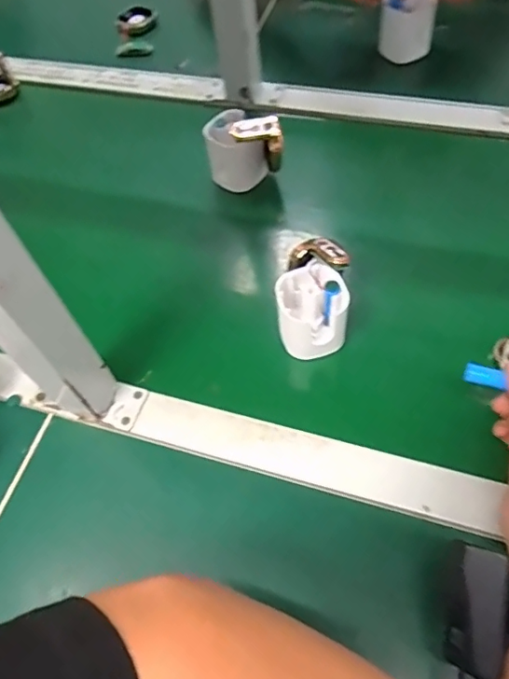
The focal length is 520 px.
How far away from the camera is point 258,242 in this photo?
57.5 cm

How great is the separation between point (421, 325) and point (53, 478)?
0.386 m

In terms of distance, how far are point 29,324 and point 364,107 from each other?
1.656 feet

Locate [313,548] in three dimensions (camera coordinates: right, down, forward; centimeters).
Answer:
(4.8, 16.8, 42.2)

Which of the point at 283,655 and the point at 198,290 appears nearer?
the point at 283,655

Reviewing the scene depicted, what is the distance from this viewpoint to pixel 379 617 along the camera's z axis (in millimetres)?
383

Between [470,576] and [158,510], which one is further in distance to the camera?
[158,510]

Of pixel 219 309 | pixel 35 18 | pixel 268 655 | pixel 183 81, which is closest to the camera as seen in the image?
pixel 268 655

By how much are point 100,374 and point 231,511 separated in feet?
0.530

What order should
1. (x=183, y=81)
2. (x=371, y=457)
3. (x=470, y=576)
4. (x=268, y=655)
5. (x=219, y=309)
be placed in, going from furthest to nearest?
1. (x=183, y=81)
2. (x=219, y=309)
3. (x=371, y=457)
4. (x=470, y=576)
5. (x=268, y=655)

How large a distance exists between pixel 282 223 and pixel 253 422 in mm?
252

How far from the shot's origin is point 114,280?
1.829 feet

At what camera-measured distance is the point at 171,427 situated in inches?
17.31

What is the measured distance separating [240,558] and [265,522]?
3.4cm

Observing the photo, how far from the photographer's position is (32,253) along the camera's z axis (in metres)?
0.559

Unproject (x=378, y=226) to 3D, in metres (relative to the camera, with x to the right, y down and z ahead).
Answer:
(0.153, -0.139, 0.644)

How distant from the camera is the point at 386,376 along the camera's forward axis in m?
0.546

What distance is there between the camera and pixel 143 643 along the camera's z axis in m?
0.227

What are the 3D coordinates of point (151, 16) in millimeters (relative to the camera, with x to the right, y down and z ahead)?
(-154, -483, 785)

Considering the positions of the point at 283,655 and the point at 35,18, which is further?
the point at 35,18

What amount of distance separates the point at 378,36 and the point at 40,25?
77.6 centimetres

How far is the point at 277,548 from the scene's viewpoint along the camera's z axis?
431 mm

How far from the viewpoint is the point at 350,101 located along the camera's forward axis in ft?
2.151
